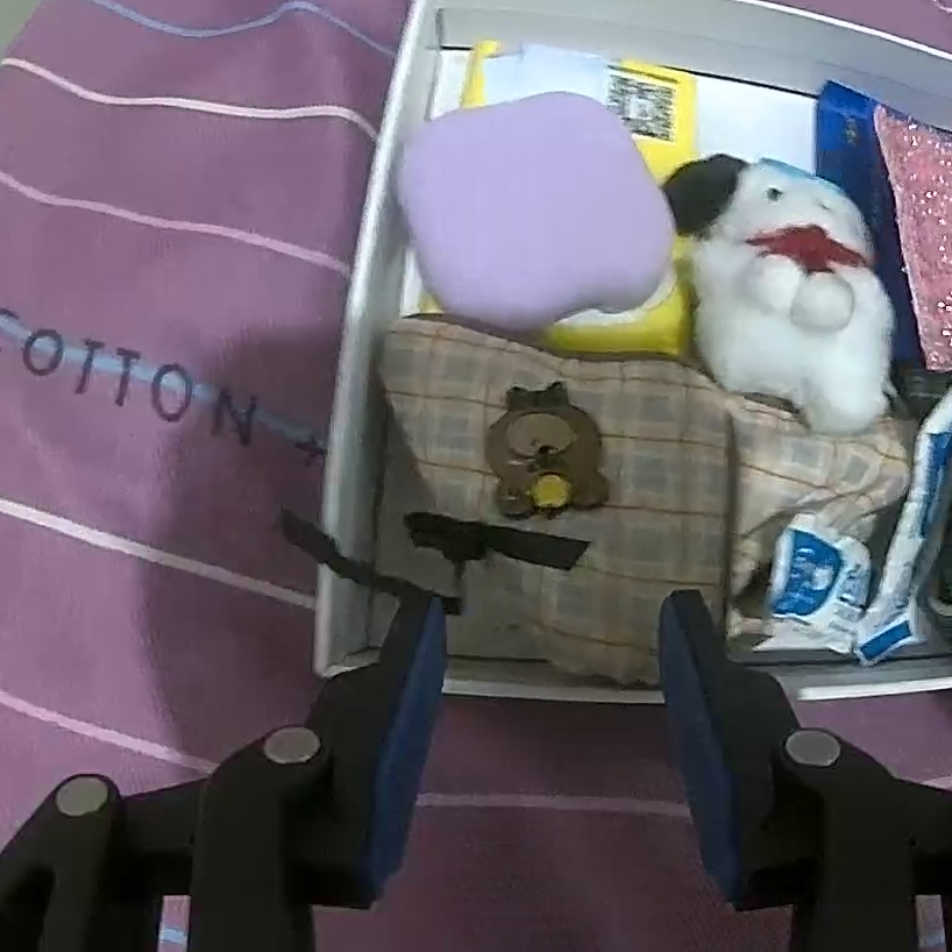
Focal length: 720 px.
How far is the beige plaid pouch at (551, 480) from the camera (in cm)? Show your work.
Physical size ~ 6.4 cm
Edges: (520, 656), (574, 356)
Size in pixels = sqrt((574 - 520)**2 + (656 - 356)**2) = 305 px
Depth = focal length * physical size / size in pixels = 720 * 6.4 / 305 = 15.1 cm
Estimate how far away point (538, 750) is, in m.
0.149
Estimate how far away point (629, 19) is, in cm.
19.4
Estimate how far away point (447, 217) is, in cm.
15.8
